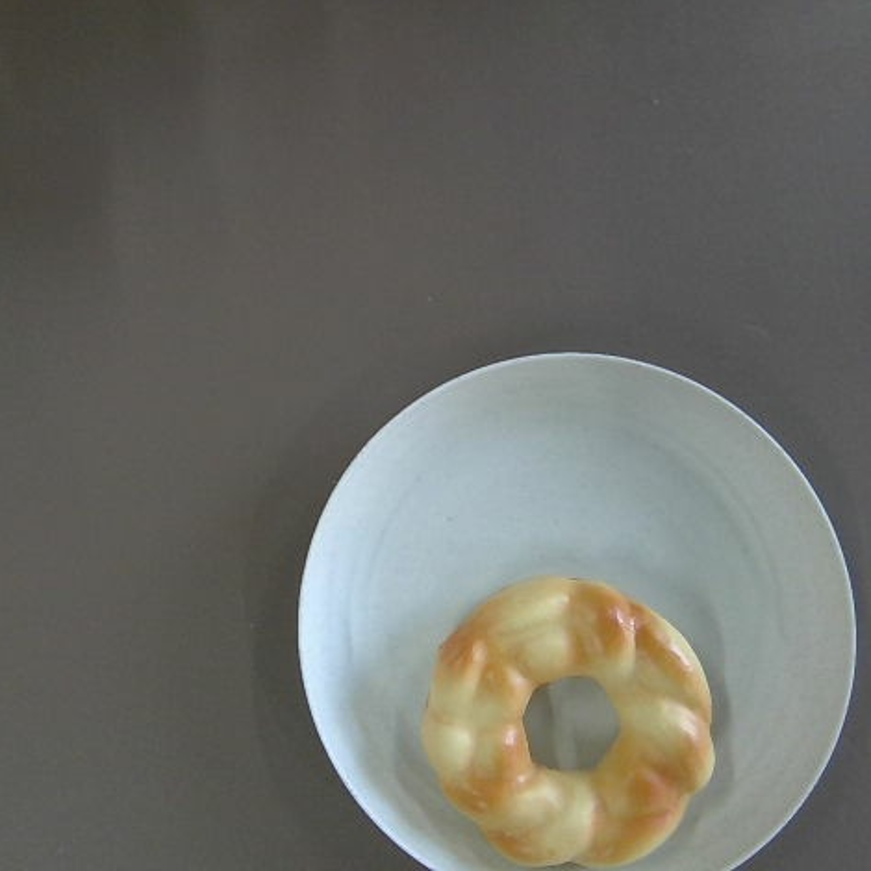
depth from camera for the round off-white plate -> 34.1cm
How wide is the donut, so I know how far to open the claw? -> 10.0cm
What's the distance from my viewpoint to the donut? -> 31.2cm
